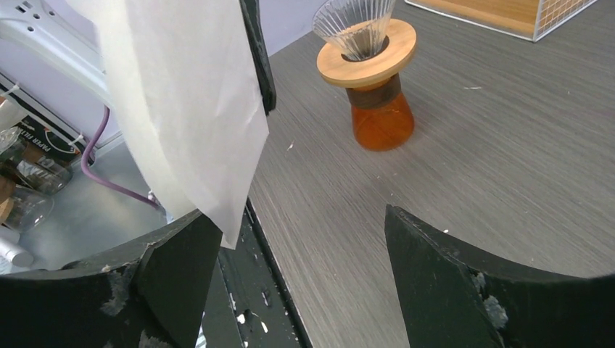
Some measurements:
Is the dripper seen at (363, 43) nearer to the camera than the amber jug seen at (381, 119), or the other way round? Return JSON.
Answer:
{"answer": "dripper"}
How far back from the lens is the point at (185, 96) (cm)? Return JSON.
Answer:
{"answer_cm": 11.9}
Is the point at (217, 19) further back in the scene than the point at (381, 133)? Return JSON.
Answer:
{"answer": false}
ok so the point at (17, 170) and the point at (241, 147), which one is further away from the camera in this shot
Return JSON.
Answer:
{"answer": "point at (17, 170)"}
